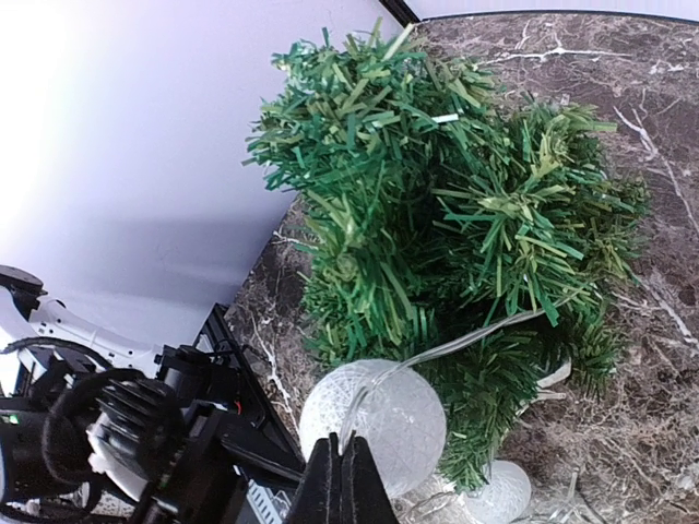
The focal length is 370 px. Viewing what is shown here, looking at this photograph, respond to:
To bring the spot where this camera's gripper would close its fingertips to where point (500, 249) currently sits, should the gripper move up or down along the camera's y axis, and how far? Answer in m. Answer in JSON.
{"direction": "up", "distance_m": 0.056}

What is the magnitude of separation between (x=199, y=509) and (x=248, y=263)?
0.591 m

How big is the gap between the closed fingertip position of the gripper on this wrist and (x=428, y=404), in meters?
0.032

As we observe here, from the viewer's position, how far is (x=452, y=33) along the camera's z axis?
1.783 feet

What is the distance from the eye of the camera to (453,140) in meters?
0.109

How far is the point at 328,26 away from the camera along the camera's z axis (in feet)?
2.033

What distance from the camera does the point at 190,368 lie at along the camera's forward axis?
0.473 m

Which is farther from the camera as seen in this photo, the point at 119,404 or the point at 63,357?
the point at 63,357

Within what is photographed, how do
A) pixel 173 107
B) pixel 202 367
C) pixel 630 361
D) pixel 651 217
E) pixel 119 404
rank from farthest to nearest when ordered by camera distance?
pixel 173 107 → pixel 202 367 → pixel 651 217 → pixel 630 361 → pixel 119 404

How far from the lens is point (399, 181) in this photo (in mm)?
107

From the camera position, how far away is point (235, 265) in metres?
0.718

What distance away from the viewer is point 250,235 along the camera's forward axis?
71.3cm

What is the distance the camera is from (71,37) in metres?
0.408

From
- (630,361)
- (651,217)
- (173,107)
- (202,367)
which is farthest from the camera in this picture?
(173,107)

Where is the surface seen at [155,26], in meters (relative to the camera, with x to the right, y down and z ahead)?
(-0.299, -0.383, 0.473)

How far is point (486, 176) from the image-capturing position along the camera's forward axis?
0.104 metres

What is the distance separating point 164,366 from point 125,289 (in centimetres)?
24.9

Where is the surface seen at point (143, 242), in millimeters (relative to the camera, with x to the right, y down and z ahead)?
(-352, -36, 609)

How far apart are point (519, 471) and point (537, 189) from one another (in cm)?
26.1

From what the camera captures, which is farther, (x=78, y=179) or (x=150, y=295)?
(x=150, y=295)

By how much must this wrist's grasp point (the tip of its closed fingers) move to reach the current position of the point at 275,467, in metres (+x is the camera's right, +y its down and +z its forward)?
(-0.035, 0.060, 0.089)

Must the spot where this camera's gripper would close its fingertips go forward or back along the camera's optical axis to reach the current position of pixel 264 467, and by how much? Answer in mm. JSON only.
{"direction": "forward", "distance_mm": 94}

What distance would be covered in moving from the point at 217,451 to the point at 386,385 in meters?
0.135

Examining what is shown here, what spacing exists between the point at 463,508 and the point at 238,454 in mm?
199

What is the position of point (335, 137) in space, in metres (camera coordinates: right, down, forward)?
(-0.001, -0.036, 0.104)

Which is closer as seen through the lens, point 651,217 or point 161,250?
point 651,217
